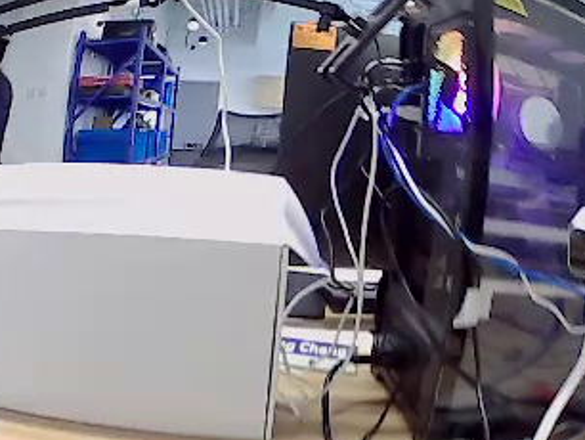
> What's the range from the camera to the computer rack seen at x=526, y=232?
The z-distance from the camera to the computer rack seen at x=526, y=232 is 437 millimeters.
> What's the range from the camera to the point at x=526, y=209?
The z-distance from the camera to the point at x=526, y=209 is 433 millimeters.
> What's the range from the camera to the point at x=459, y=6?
The z-distance from the camera to the point at x=459, y=6 is 420 millimeters.
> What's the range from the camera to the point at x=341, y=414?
The z-distance from the camera to the point at x=341, y=414 is 549 millimeters.
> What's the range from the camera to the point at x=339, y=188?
The z-distance from the camera to the point at x=339, y=188 is 597 millimeters.
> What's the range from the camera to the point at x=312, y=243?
The z-distance from the camera to the point at x=312, y=243 is 486 millimeters.
